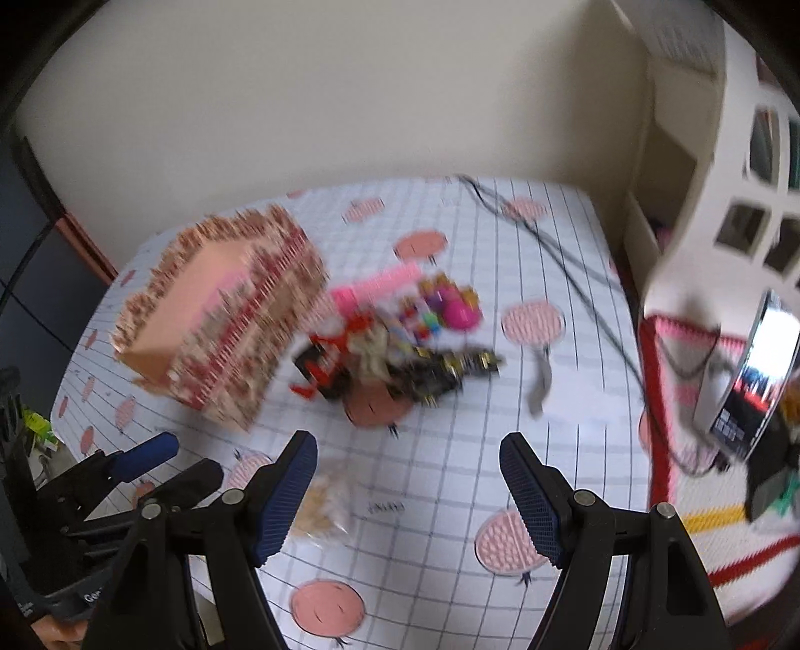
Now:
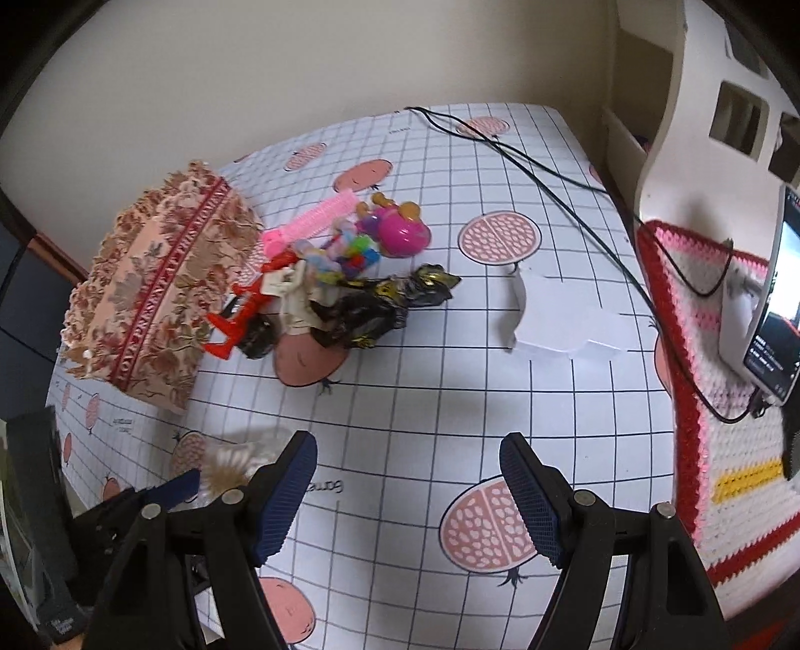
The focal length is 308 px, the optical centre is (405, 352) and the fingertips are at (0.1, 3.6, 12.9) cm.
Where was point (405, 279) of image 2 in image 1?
[466, 355]
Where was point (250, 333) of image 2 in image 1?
[336, 382]
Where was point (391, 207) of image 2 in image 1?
[452, 288]
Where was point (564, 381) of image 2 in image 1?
[571, 440]
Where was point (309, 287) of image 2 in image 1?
[387, 351]
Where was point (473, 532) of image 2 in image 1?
[499, 544]
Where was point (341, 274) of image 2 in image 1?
[415, 345]
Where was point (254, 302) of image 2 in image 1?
[339, 356]
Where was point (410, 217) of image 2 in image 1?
[469, 302]
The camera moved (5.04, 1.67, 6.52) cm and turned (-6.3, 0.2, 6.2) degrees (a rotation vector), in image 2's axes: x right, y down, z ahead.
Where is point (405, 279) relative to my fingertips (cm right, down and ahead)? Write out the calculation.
Match in image 1: (466, 355)
Lens distortion: small
Without the rotation = (466, 355) rotated by (6.3, -0.2, -6.2) degrees = (463, 314)
Shift in x = 463 - 405 = 58 px
Pixels from centre = 463 - 405 = 58 px
Depth = (focal length * move right - pixels from centre * move ahead) / shift = (308 * 5.04 - 58 * 6.52) / 58 = (1552.32 - 378.16) / 58 = 1174.16 / 58 = 20.2 cm
Right of the camera = (x - centre x) * depth / focal length = (405 - 405) * 20.2 / 308 = 0.0 cm
Down from the camera = (y - centre y) * depth / focal length = (279 - 352) * 20.2 / 308 = -4.8 cm
From the fingertips = (right, down, depth) - fingertips = (0.0, -4.8, 20.2) - (0.1, 3.6, 12.9) = (-0.1, -8.4, 7.3) cm
Between the fingers? no
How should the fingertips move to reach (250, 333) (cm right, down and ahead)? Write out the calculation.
Match in image 1: (336, 382)
Lens distortion: too large to triangulate
Estimated depth ≈ 21.6 cm
Right of the camera ≈ -12.0 cm
Down from the camera ≈ -1.5 cm
From the fingertips = (right, down, depth) - fingertips = (-12.0, -1.5, 21.6) - (0.1, 3.6, 12.9) = (-12.1, -5.1, 8.7) cm
Between the fingers? no
